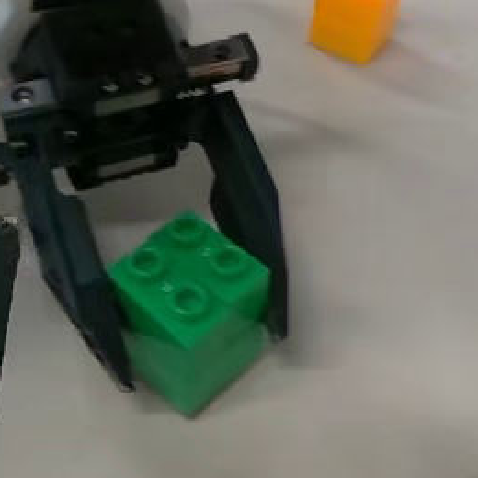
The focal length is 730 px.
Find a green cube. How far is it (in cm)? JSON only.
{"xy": [192, 289], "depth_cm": 17.8}
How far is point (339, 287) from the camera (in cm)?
22.7
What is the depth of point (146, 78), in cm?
19.7
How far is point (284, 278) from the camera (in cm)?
19.8
